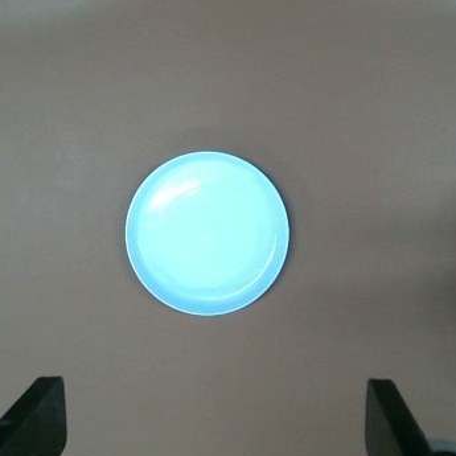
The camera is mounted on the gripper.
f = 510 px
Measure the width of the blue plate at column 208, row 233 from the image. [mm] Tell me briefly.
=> The width across the blue plate at column 208, row 233 works out to 186 millimeters.
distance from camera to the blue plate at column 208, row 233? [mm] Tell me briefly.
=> The blue plate at column 208, row 233 lies at roughly 593 millimeters from the camera.
